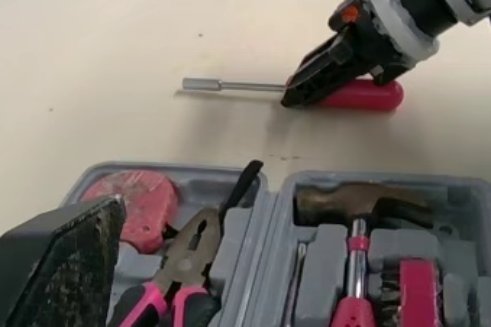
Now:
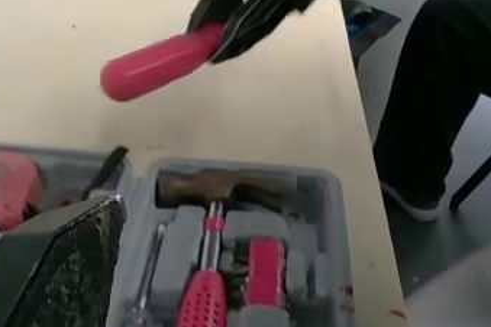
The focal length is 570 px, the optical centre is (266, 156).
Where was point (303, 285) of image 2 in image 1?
[464, 315]
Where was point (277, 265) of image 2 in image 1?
[432, 291]
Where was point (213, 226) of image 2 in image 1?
[357, 246]
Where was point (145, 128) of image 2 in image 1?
[281, 139]
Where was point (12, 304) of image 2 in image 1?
on the gripper
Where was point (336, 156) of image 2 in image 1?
[490, 160]
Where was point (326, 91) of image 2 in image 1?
[471, 86]
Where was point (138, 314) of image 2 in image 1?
out of view
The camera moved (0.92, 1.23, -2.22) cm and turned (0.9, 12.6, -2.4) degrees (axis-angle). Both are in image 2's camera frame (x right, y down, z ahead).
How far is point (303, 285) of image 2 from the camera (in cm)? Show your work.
Match in image 1: (464, 315)
Lens distortion: small
Without the rotation = (464, 315) rotated by (-0.9, -12.6, 2.4) degrees = (326, 322)
Disparity in y = 322 − 285 = 37 px
Pixels from centre = 322 − 156 = 166 px
Depth = (focal length × move down − pixels from centre × move ahead) ÷ disparity = (570 × 1.23 − 166 × (-2.22)) ÷ 37 = (701.1 − (-368.52)) ÷ 37 = 1069.62 ÷ 37 = 28.9 cm
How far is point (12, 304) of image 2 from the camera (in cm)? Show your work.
Match in image 1: it moves with the camera, so can't triangulate
Estimated depth ≈ 6.3 cm
